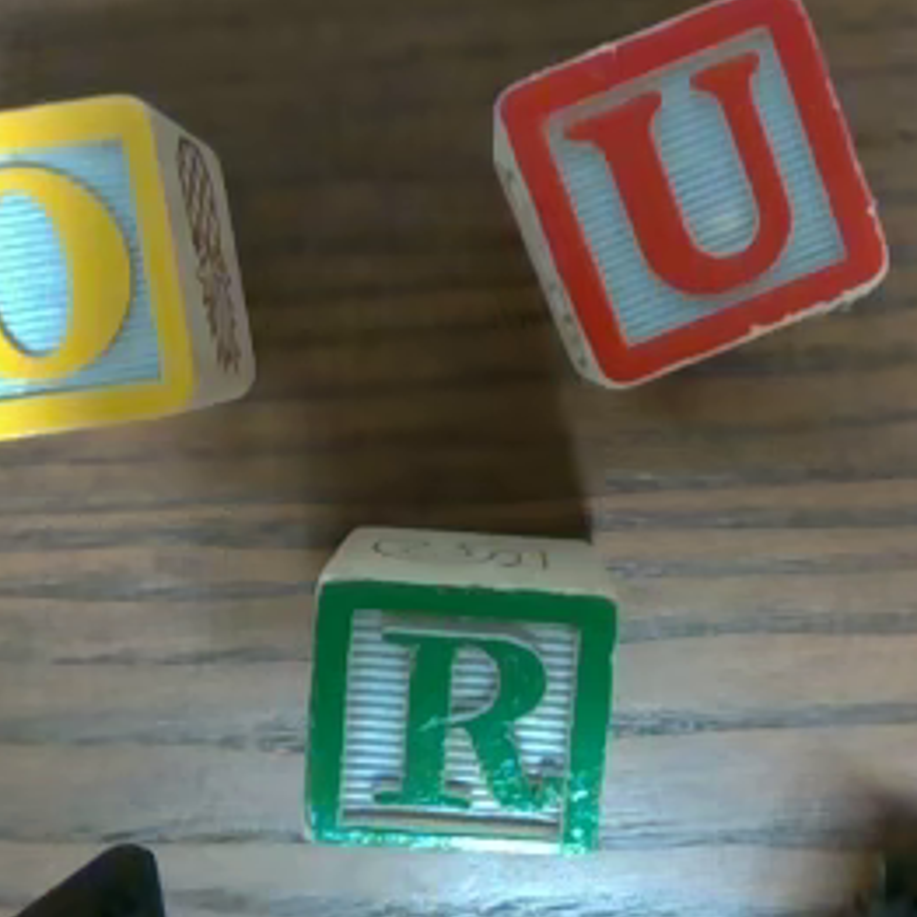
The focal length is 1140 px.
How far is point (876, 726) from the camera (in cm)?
14.5
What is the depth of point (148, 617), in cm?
14.1
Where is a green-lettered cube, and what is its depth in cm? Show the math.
Pixel: (467, 621)
Edges: (312, 682), (609, 700)
Apparent size = sqrt((609 - 312)^2 + (700 - 682)^2) = 298 px
Physical size: about 2.9 cm
Distance = focal length * physical size / apparent size = 1140 * 2.9 / 298 = 11.1 cm
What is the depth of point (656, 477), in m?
0.139
